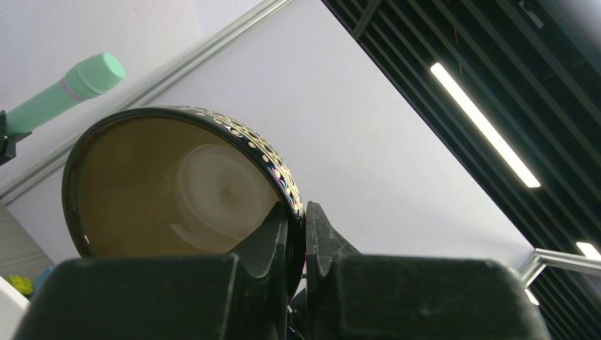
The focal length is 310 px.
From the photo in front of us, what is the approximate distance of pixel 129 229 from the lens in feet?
0.534

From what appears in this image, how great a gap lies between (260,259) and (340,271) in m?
0.043

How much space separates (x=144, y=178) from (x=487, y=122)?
93.31 inches

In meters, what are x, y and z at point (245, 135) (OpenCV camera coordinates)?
(-0.022, -0.014, 0.125)

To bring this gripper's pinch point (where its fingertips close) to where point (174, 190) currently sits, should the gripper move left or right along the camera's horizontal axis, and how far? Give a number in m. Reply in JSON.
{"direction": "left", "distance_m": 0.068}

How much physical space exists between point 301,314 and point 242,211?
17.6 centimetres

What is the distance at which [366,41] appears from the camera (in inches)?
98.39

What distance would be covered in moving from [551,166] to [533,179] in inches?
8.37

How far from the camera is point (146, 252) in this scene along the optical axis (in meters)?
0.169

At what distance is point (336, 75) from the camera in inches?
32.92

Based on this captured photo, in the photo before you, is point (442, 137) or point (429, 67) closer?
point (429, 67)

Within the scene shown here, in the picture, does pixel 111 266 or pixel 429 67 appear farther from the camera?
pixel 429 67

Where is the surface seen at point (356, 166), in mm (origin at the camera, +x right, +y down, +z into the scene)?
(148, -12, 816)

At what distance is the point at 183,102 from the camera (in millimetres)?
771

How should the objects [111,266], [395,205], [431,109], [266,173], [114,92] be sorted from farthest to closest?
[431,109] → [395,205] → [114,92] → [266,173] → [111,266]

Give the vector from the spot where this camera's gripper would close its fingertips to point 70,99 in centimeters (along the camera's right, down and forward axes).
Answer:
(-29.5, -11.1, 24.3)

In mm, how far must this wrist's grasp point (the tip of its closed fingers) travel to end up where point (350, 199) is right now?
671

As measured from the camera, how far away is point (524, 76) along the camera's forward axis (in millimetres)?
1672

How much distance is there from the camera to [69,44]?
49.9 cm

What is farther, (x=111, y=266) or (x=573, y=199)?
(x=573, y=199)

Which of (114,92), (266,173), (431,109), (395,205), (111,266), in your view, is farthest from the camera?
(431,109)

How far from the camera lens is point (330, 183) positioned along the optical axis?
801 millimetres

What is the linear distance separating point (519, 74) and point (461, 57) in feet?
1.125

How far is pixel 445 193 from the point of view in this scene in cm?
84.5

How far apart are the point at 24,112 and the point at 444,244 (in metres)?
0.912

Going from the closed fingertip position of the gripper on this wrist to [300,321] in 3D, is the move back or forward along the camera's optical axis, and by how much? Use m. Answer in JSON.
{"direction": "forward", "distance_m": 0.146}

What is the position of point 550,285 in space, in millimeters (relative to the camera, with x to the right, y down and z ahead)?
(2237, 1032, 2710)
